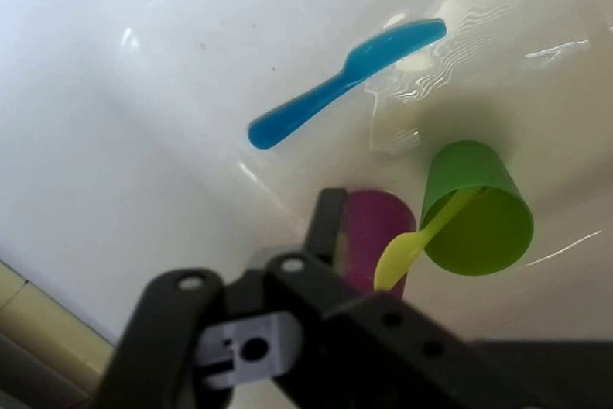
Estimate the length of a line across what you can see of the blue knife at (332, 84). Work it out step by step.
Physical size ≈ 16.9 cm
Edge pixels: (249, 139), (436, 18)
Size in pixels = √((436 − 249)² + (139 − 18)²) = 223 px
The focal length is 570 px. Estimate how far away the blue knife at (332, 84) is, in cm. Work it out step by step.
Distance from the camera = focal length × physical size / size in pixels = 570 × 16.9 / 223 = 43.2 cm
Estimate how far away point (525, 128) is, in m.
0.436
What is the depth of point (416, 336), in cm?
8.7
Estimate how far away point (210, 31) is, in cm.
40.1
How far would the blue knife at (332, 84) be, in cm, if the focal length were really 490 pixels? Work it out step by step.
Distance from the camera = focal length × physical size / size in pixels = 490 × 16.9 / 223 = 37.1 cm
